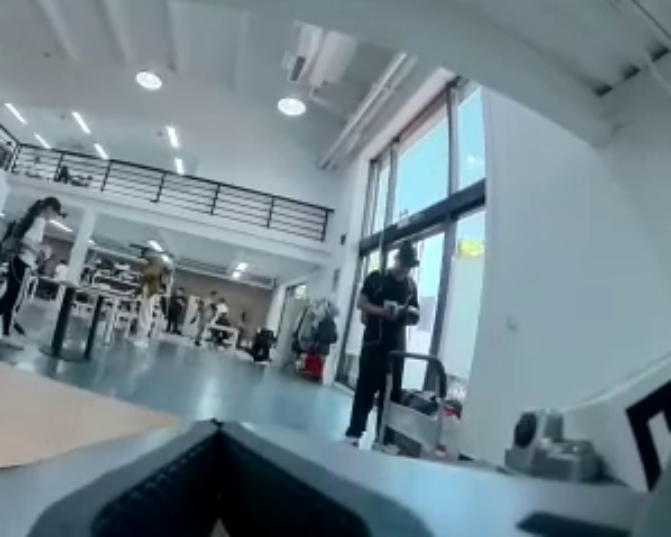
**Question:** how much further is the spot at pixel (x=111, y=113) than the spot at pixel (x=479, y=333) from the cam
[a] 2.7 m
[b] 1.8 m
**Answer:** a

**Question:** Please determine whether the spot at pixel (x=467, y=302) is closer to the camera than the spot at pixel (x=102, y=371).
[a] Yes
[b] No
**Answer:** b

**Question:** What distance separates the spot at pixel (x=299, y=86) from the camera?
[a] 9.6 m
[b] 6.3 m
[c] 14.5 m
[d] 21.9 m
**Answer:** b

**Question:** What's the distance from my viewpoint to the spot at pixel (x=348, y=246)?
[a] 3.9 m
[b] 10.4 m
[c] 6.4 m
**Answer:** c

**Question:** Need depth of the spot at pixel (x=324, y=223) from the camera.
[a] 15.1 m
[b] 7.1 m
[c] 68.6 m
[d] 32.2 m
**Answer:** b

